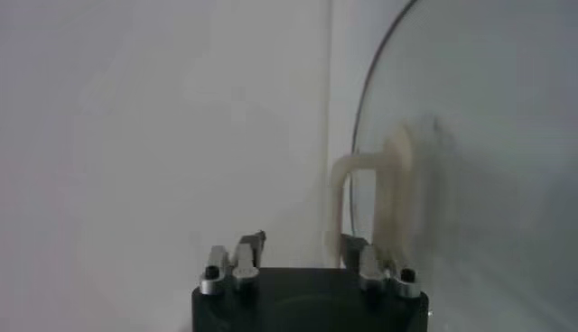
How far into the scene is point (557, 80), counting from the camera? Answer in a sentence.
From the lens, point (557, 80) is about 4.4 in away.
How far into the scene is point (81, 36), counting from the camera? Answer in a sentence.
From the lens, point (81, 36) is about 14.3 in away.
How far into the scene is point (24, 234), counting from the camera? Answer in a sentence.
From the lens, point (24, 234) is about 16.9 in away.
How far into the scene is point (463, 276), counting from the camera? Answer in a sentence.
From the lens, point (463, 276) is about 6.6 in away.
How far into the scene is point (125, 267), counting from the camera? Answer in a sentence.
From the lens, point (125, 267) is about 18.5 in away.
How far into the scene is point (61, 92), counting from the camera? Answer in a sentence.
From the lens, point (61, 92) is about 14.9 in away.
